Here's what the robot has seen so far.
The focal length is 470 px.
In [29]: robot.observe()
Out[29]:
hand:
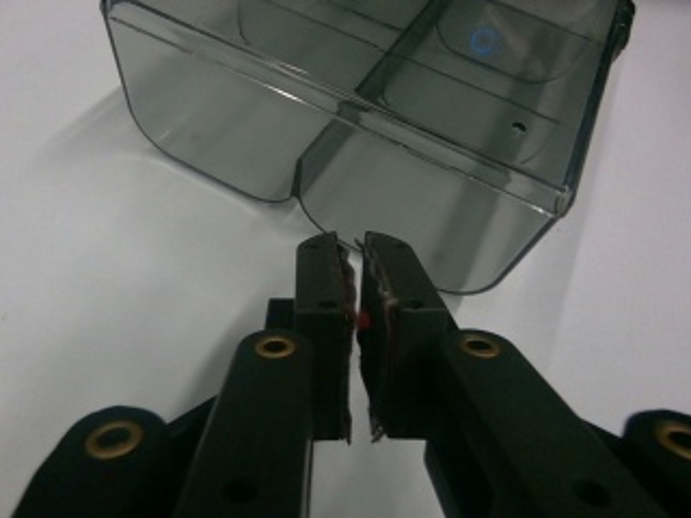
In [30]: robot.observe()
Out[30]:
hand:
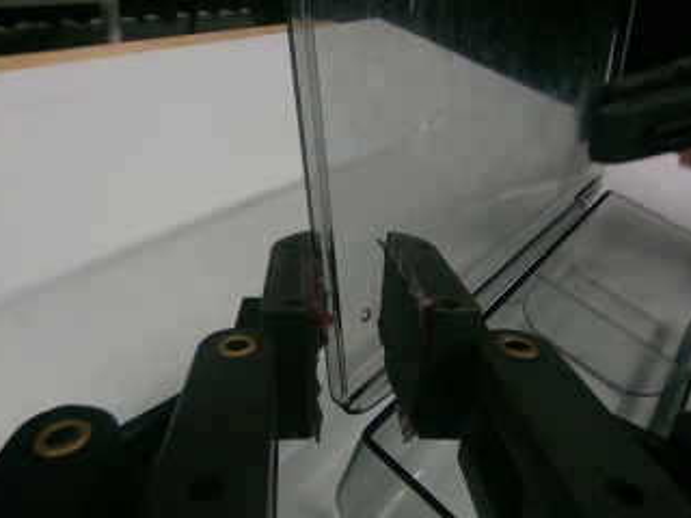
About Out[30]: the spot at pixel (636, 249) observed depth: 22.0cm
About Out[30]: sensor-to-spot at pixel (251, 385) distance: 6.1cm
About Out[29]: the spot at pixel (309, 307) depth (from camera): 7.7cm
